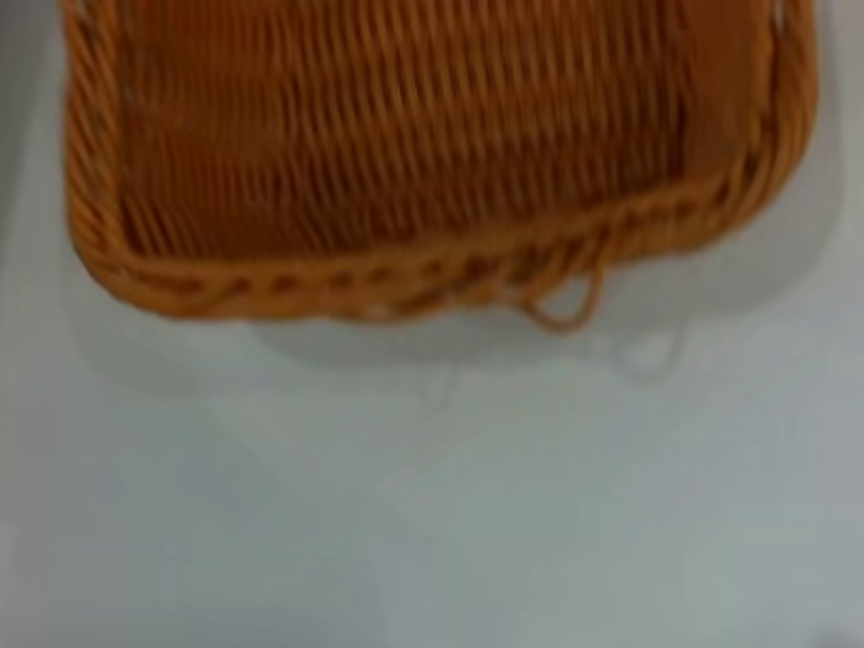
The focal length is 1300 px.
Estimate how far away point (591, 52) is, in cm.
39.8
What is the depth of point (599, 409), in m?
0.40
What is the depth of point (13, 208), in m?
0.46
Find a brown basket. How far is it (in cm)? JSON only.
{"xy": [360, 157], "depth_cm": 41.3}
